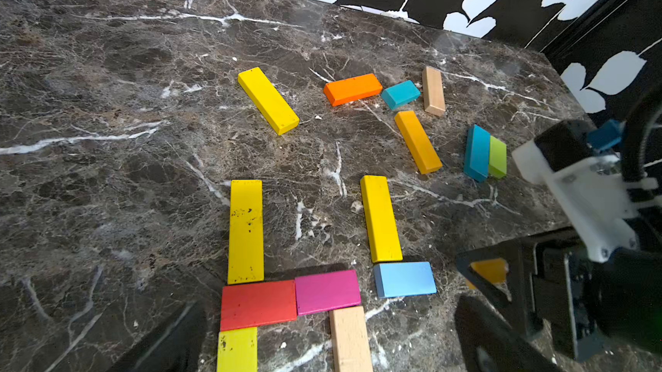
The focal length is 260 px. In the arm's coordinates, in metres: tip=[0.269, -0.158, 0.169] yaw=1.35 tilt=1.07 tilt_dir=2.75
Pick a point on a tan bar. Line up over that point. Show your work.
Tan bar: pixel (352, 353)
Where the gripper would land: (273, 326)
Gap right in the image ~ 0.068 m
Gap up in the image ~ -0.018 m
Image right, in the arm's axes = (cos(yaw), sin(yaw)) = (cos(1.35), sin(1.35)) = (0.219, 0.976)
Image up, in the arm's axes = (-sin(yaw), cos(yaw)) = (-0.976, 0.219)
Move = gap right * image right + gap up * image up = 0.068 * (0.219, 0.976) + (-0.018) * (-0.976, 0.219) = (0.032, 0.062) m
New position = tip + move = (0.269, -0.158) + (0.032, 0.062) = (0.301, -0.096) m
Length of the move = sqrt(0.032**2 + 0.062**2) = 0.070 m
Already lined up (within 0.02 m)? 0.070 >= 0.02, so no
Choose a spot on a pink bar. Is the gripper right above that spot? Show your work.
Pink bar: pixel (327, 292)
Where the gripper would land: (273, 326)
Gap right in the image ~ 0.045 m
Gap up in the image ~ 0.025 m
Image right, in the arm's axes = (cos(yaw), sin(yaw)) = (cos(1.35), sin(1.35)) = (0.219, 0.976)
Image up, in the arm's axes = (-sin(yaw), cos(yaw)) = (-0.976, 0.219)
Move = gap right * image right + gap up * image up = 0.045 * (0.219, 0.976) + 0.025 * (-0.976, 0.219) = (-0.015, 0.049) m
New position = tip + move = (0.269, -0.158) + (-0.015, 0.049) = (0.254, -0.109) m
Length of the move = sqrt((-0.015)**2 + 0.049**2) = 0.051 m
Lined up (within 0.02 m)? 0.051 >= 0.02, so no
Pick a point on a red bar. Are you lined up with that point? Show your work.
Red bar: pixel (258, 304)
Where the gripper would land: (273, 326)
Gap right in the image ~ -0.014 m
Gap up in the image ~ 0.014 m
Image right, in the arm's axes = (cos(yaw), sin(yaw)) = (cos(1.35), sin(1.35)) = (0.219, 0.976)
Image up, in the arm's axes = (-sin(yaw), cos(yaw)) = (-0.976, 0.219)
Move = gap right * image right + gap up * image up = -0.014 * (0.219, 0.976) + 0.014 * (-0.976, 0.219) = (-0.017, -0.011) m
New position = tip + move = (0.269, -0.158) + (-0.017, -0.011) = (0.252, -0.169) m
Length of the move = sqrt((-0.017)**2 + (-0.011)**2) = 0.02025 m
Lined up (within 0.02 m)? 0.02025 >= 0.02, so no
